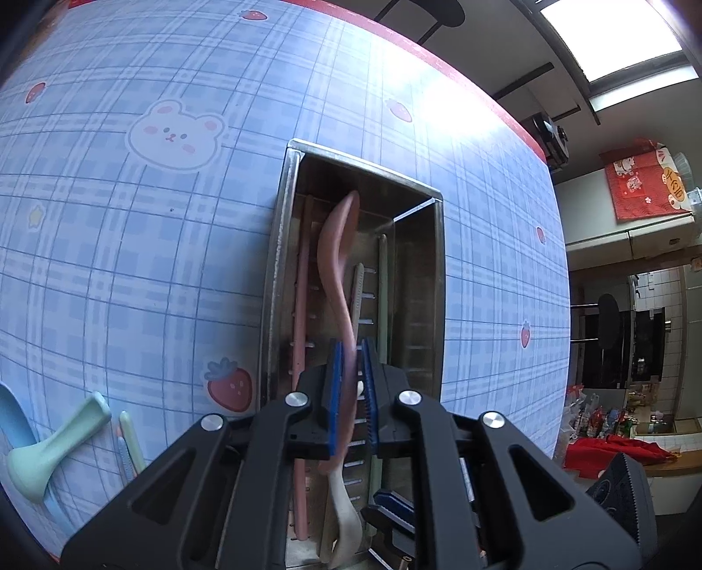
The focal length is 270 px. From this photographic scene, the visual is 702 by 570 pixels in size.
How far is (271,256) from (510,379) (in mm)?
269

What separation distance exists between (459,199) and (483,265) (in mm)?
66

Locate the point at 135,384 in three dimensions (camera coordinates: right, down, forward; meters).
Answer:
(-0.110, 0.053, 0.098)

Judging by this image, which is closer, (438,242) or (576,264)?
(438,242)

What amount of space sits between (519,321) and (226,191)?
298 millimetres

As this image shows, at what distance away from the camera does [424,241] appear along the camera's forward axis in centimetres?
15.7

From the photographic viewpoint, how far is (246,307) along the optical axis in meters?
0.134

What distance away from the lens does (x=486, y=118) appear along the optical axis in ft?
0.971

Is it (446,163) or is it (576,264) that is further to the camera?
(576,264)

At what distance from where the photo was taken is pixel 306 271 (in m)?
0.148

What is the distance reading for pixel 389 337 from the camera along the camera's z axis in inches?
6.62

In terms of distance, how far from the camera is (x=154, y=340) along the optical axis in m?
0.107

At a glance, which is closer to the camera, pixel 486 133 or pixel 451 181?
pixel 451 181

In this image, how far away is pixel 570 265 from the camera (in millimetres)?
1425

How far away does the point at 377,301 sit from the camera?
6.70 inches

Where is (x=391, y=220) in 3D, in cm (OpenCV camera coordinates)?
(2.8, -4.2, 18.1)

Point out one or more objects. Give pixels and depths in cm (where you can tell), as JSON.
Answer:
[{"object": "mint spoon", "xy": [57, 443]}, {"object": "white spoon", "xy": [345, 518]}, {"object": "blue spoon", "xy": [9, 417]}, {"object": "steel utensil tray", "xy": [281, 263], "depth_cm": 10.4}, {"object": "pink spoon", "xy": [338, 237]}, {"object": "pale green chopstick", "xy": [383, 285], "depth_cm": 17.0}]

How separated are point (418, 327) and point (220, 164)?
15.0 centimetres
